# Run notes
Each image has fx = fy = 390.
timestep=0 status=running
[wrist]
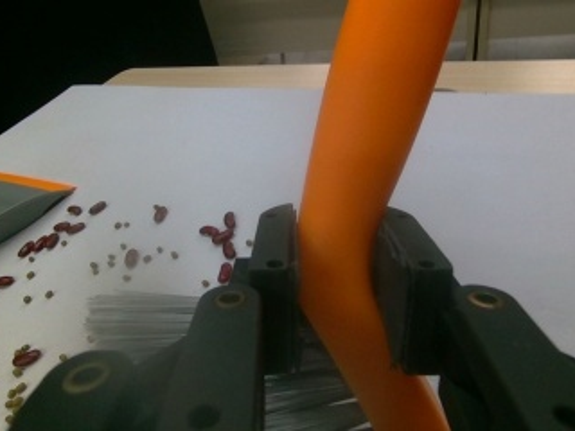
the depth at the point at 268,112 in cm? 40
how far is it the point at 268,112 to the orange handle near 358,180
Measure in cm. 34
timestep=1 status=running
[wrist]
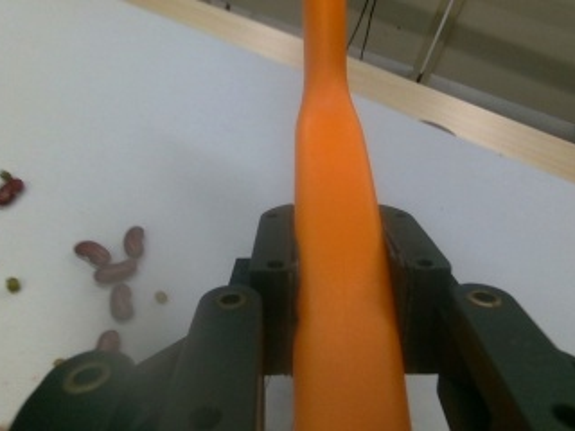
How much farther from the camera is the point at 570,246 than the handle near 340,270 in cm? 13
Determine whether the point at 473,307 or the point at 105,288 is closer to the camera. point at 473,307
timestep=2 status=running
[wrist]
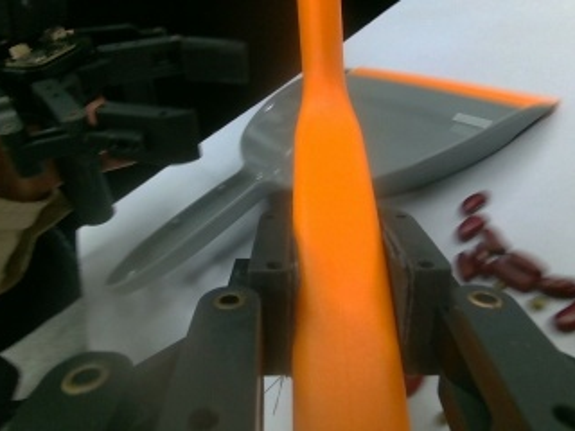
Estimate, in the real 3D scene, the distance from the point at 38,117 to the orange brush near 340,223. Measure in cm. 16
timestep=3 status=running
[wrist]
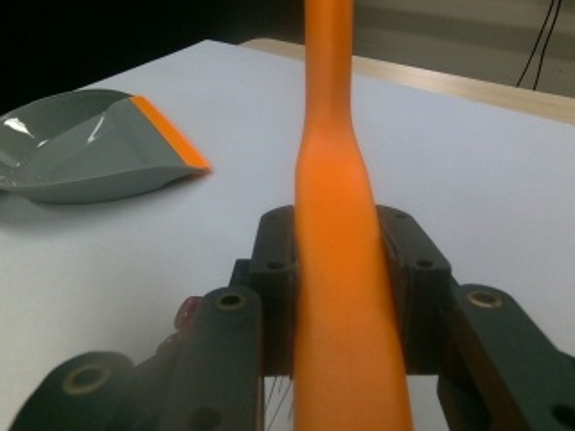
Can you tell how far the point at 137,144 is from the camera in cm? 34
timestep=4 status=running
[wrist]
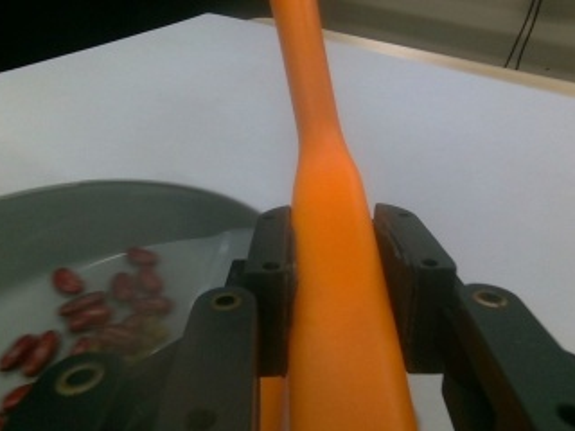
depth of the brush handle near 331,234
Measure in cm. 10
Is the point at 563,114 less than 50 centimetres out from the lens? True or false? True.
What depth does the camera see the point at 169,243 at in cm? 19
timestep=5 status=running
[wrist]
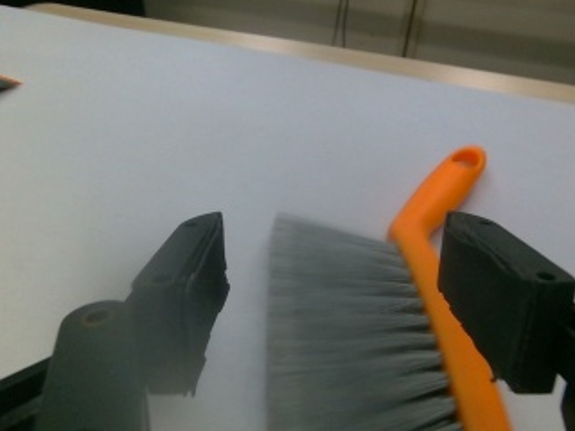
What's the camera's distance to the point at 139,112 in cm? 31
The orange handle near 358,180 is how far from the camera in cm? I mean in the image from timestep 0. 8
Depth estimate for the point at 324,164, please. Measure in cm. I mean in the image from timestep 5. 25
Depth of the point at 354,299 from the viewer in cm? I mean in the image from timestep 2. 8
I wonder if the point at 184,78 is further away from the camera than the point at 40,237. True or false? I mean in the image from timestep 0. True.
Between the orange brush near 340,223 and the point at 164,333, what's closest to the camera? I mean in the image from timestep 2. orange brush near 340,223
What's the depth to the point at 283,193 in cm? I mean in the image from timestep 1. 21
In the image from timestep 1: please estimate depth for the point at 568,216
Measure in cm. 23
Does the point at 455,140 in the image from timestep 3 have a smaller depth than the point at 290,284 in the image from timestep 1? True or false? False.
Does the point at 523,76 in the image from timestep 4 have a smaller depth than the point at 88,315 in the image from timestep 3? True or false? False.
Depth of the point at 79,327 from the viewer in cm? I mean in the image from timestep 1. 15
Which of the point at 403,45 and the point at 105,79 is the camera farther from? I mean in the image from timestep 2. point at 403,45
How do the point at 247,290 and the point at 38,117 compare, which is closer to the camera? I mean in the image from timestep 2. point at 247,290
